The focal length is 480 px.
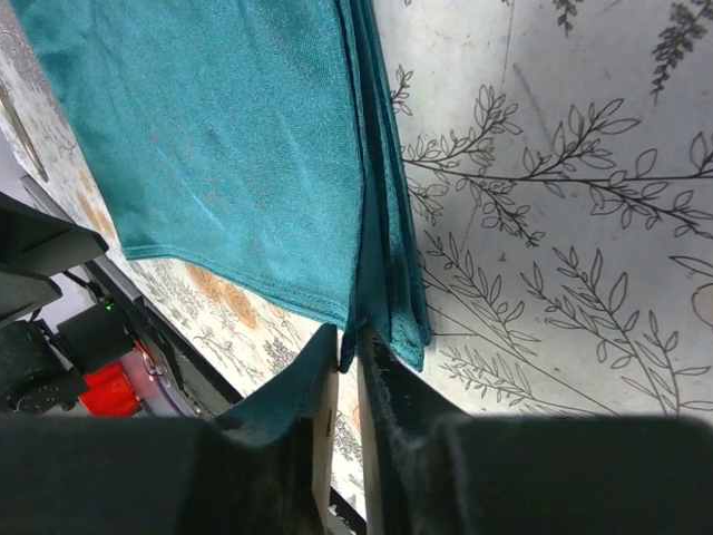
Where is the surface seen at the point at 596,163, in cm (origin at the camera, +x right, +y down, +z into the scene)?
(4.4, -1.9, 8.8)

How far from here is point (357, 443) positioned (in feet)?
0.774

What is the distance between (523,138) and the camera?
0.096 m

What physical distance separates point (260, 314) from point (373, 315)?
11.3 cm

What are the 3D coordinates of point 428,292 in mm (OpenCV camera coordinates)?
(21, 7, 141)

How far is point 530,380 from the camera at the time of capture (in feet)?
0.419

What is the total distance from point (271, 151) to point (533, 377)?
106 mm

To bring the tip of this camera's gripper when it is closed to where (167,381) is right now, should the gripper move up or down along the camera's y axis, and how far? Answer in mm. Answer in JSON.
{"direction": "down", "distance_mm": 112}

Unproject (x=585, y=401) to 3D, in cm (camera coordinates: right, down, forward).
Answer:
(5.6, 3.3, 11.8)

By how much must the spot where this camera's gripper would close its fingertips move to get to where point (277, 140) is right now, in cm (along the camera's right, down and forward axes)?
(-2.2, -6.0, 0.4)

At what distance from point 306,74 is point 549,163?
0.223ft

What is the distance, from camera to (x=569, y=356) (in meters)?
0.114

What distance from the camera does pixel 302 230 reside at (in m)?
0.170

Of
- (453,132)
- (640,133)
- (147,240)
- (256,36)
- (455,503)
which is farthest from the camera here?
(147,240)

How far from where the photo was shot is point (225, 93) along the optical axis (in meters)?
0.162

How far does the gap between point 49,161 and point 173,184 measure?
0.983 ft

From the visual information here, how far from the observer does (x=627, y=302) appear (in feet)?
0.319

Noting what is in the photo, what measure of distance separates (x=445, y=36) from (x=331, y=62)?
3.3cm

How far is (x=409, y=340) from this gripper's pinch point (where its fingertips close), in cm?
2.0

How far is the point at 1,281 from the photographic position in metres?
0.238

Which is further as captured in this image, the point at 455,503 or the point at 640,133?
the point at 640,133

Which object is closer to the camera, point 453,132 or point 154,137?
point 453,132

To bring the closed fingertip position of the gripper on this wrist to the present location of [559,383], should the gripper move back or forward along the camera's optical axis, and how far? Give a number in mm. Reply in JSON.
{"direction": "back", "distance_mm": 28}

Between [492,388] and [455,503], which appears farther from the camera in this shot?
[492,388]

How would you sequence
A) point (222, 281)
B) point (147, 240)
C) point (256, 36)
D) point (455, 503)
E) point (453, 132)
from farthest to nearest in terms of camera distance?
point (147, 240)
point (222, 281)
point (256, 36)
point (453, 132)
point (455, 503)

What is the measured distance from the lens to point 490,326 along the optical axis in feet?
0.423
